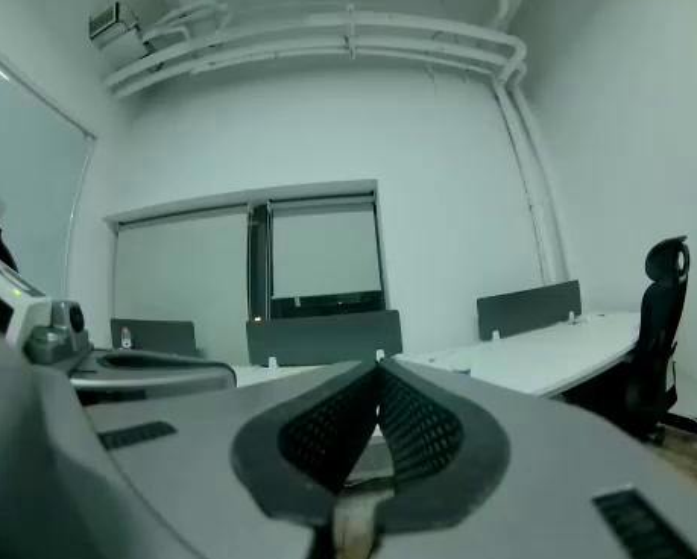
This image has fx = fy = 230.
Let me know the depth of the surface at (318, 44). [centimetres] Answer in a sentence.
The surface at (318, 44) has a depth from the camera of 112.2 cm.
Tell me the distance from the viewpoint to the surface at (536, 205). [centimetres] Answer in a sentence.
From the lens, the surface at (536, 205) is about 118.9 cm away.
From this vantage point, how far off is the surface at (258, 184) (centimetres)? Answer in a sentence.
The distance between the lens and the surface at (258, 184) is 133.4 cm.
Give me the depth of the surface at (498, 258). [centimetres] Answer in a sentence.
The photo places the surface at (498, 258) at a depth of 124.2 cm.
Quick one: depth of the surface at (397, 40) (centimetres)? Answer in a sentence.
From where the picture was taken, the surface at (397, 40) is about 108.4 cm away.
What's the distance to the surface at (535, 85) from the camera position (centimetres)? Answer in a sentence.
From the lens, the surface at (535, 85) is about 111.7 cm away.
